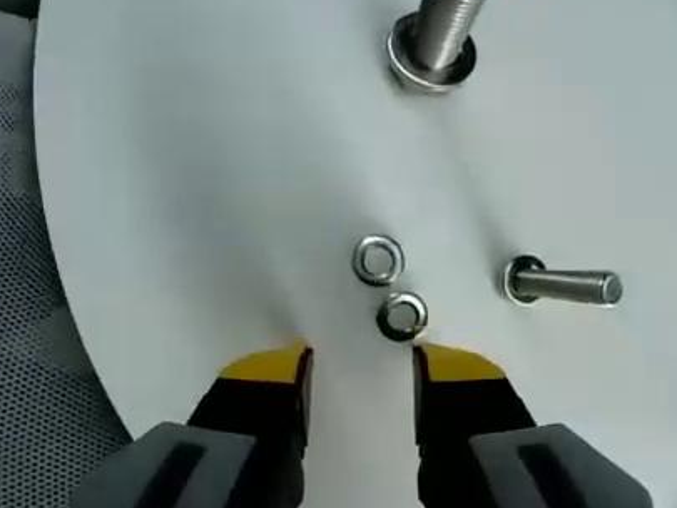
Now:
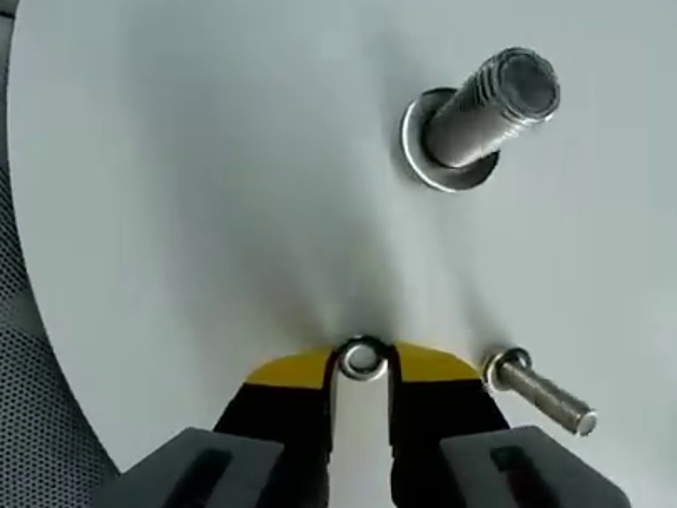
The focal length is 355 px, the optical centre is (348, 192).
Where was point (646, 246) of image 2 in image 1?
[647, 156]
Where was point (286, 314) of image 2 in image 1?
[296, 228]
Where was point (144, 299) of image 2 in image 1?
[157, 232]
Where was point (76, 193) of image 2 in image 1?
[95, 145]
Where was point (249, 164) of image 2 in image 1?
[256, 95]
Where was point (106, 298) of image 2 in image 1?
[120, 238]
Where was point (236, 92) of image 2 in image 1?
[242, 41]
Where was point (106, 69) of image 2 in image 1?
[124, 40]
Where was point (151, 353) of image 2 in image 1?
[162, 288]
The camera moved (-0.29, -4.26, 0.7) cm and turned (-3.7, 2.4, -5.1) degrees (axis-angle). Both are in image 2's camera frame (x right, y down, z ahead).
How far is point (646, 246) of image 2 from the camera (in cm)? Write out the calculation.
Match in image 1: (647, 156)
Lens distortion: too large to triangulate
Estimated depth ~ 13.7 cm
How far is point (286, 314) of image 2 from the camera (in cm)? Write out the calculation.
Match in image 1: (296, 228)
Lens distortion: too large to triangulate
Estimated depth ~ 12.5 cm
